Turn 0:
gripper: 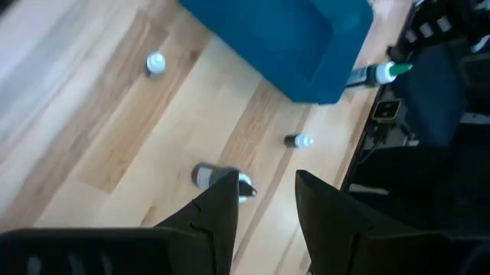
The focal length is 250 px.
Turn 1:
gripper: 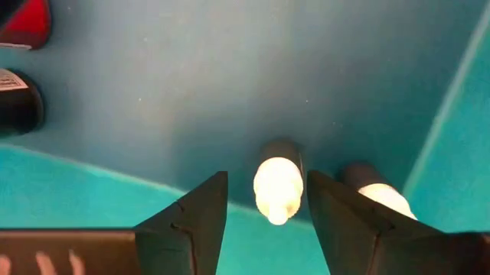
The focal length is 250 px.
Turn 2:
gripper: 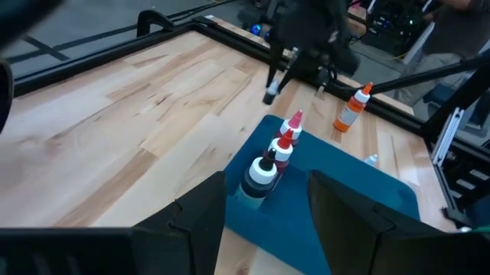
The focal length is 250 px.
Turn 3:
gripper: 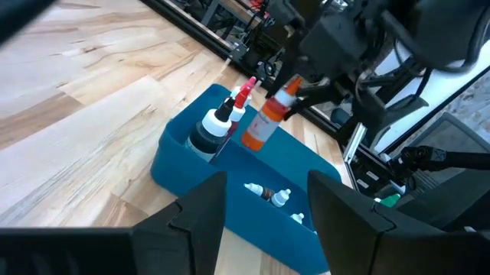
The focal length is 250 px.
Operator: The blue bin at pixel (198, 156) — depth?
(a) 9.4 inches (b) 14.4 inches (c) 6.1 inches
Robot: (a)
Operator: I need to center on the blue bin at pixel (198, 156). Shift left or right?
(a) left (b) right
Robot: (a)
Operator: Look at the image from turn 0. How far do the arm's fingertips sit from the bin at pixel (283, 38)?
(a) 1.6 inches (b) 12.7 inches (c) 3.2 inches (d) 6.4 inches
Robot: (b)
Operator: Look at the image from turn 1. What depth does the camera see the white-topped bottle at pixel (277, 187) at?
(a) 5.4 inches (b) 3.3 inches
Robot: (b)
